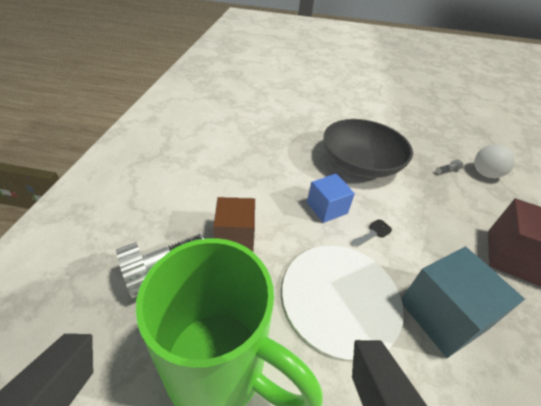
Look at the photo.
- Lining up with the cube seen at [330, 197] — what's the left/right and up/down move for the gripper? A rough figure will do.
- Just 8 cm to the right and 2 cm up.
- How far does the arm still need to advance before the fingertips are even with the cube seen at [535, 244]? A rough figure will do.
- 15 cm from the fingertips.
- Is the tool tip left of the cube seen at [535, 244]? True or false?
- True.
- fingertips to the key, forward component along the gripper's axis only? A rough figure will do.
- Around 20 cm to go.
